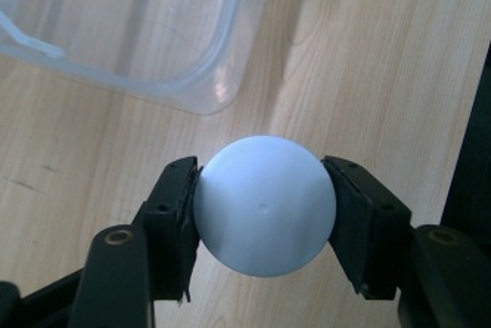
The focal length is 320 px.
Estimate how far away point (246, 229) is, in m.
0.086
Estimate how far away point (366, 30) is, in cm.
22.9
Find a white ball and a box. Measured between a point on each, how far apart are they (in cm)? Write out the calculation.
White ball: pixel (264, 194), depth ~ 8.6 cm
Box: pixel (157, 42), depth ~ 25.2 cm
Gap in the image plane ~ 12.3 cm
Depth gap = 25.2 - 8.6 = 16.6 cm
Straight-line distance = sqrt(gap in the image plane**2 + depth gap**2) = sqrt(12.3**2 + 16.6**2) = 20.7 cm
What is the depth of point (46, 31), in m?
0.267
